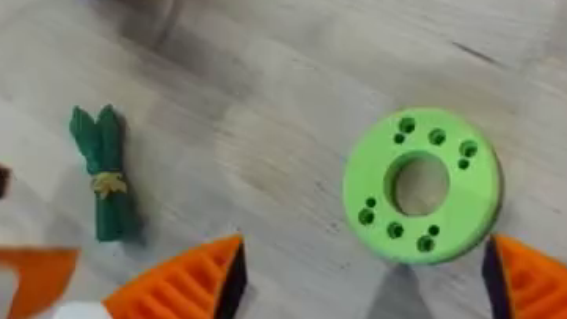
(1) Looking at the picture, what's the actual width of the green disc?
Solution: 8.8 centimeters
